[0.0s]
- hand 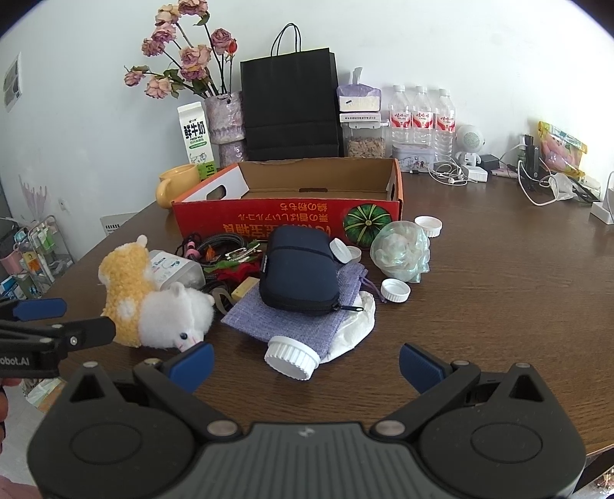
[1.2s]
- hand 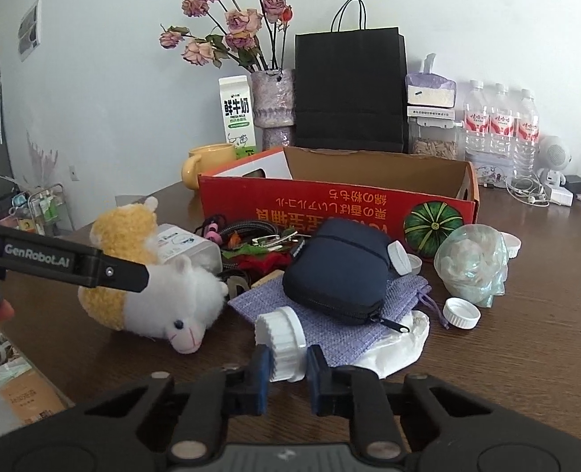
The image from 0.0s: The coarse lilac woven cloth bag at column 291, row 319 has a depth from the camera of two hundred fifty-four millimetres.
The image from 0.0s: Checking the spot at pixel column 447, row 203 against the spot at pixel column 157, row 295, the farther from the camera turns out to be the spot at pixel column 447, row 203.
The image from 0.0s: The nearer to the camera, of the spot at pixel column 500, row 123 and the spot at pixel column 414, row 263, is the spot at pixel column 414, row 263.
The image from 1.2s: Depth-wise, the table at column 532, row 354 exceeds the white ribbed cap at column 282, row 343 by forty-eight millimetres.
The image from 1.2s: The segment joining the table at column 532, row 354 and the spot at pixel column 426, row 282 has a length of one hundred ten millimetres.
